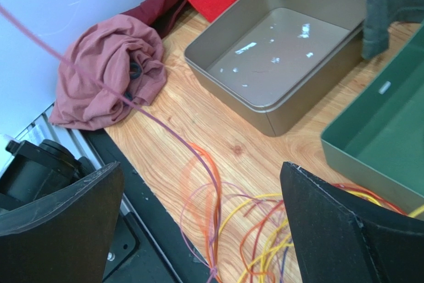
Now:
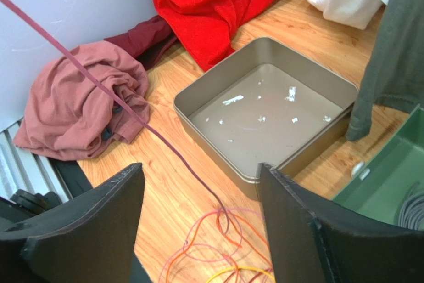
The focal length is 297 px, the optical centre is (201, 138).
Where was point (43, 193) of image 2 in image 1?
[76, 158]
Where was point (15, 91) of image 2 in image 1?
[46, 74]
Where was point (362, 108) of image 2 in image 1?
[374, 15]
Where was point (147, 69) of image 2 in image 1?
[162, 36]
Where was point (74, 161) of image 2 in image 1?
[102, 129]
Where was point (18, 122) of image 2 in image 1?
[53, 104]
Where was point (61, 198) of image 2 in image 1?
[92, 161]
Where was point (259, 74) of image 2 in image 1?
[271, 19]
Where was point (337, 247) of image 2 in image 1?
on the gripper
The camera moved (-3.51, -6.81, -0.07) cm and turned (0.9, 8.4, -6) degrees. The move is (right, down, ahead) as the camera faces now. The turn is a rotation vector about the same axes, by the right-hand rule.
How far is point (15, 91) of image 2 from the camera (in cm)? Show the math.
In image 1: (46, 74)
Lens distortion: small
Without the rotation = (46, 74) rotated by (-0.9, -8.4, 6) degrees = (-5, 54)
Parallax in y = 54 - 91 = -37 px
Pixels from centre = 54 - 138 = -84 px
Depth = (focal length * move down - pixels from centre * move ahead) / parallax = (297 * (-6.81) - (-84) * (-0.07)) / (-37) = (-2022.57 - 5.88) / (-37) = -2028.45 / (-37) = 54.8 cm
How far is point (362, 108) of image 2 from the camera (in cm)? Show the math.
In image 1: (374, 15)
Lens distortion: small
Without the rotation = (374, 15) rotated by (-0.9, -8.4, 6) degrees = (330, 44)
Parallax in y = 44 - 108 = -64 px
Pixels from centre = 44 - 138 = -94 px
Depth = (focal length * move down - pixels from centre * move ahead) / parallax = (297 * (-6.81) - (-94) * (-0.07)) / (-64) = (-2022.57 - 6.58) / (-64) = -2029.15 / (-64) = 31.7 cm
